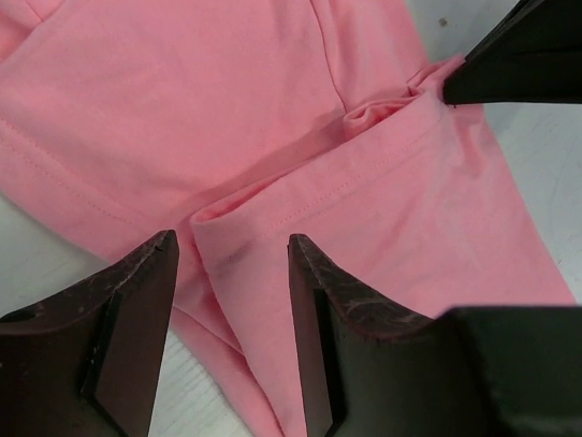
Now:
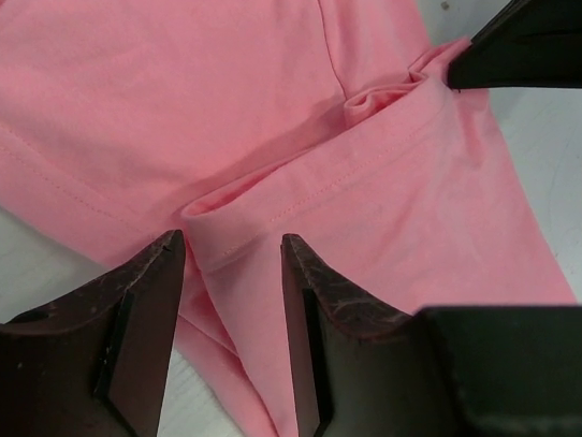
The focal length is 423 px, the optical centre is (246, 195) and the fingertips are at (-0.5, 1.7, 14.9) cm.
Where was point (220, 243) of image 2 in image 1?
[226, 247]
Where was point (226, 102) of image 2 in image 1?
[232, 117]
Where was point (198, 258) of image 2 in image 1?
[205, 261]
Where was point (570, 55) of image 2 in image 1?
[561, 69]
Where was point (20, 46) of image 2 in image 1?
[46, 69]
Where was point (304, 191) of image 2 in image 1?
[304, 199]
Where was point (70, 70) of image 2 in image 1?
[89, 89]
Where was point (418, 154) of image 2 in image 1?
[415, 164]
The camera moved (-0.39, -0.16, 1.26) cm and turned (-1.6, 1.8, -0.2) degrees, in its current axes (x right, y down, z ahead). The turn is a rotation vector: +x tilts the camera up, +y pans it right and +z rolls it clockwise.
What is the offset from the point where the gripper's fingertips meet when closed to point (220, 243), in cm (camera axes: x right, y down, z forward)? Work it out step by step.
Same point in image 1: (226, 247)
Lens distortion: small
Without the rotation = (226, 247) rotated by (1.6, -1.8, 0.2) degrees = (213, 235)
Disparity in y = 235 - 243 = -8 px, too small to triangulate
Estimated depth ~ 15.8 cm
Right of the camera = (x - centre x) * depth / focal length = (220 - 246) * 15.8 / 423 = -1.0 cm
Down from the camera = (y - centre y) * depth / focal length = (243 - 195) * 15.8 / 423 = 1.8 cm
Offset = (right, down, depth) - fingertips = (-1.0, 1.8, 15.8) - (-0.5, 1.7, 14.9) = (-0.5, 0.1, 0.9) cm
If I closed now, would that point be between the fingertips? yes
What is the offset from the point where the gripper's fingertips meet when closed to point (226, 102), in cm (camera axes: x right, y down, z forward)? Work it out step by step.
Same point in image 1: (232, 117)
Lens distortion: small
Without the rotation = (232, 117) rotated by (1.6, -1.8, 0.2) degrees = (219, 105)
Disparity in x = 219 - 226 = -7 px, too small to triangulate
Estimated depth ~ 17.8 cm
Right of the camera = (x - centre x) * depth / focal length = (226 - 246) * 17.8 / 423 = -0.8 cm
Down from the camera = (y - centre y) * depth / focal length = (102 - 195) * 17.8 / 423 = -3.9 cm
Offset = (right, down, depth) - fingertips = (-0.8, -3.9, 17.8) - (-0.5, 1.7, 14.9) = (-0.3, -5.6, 2.9) cm
If I closed now, would that point be between the fingertips? no
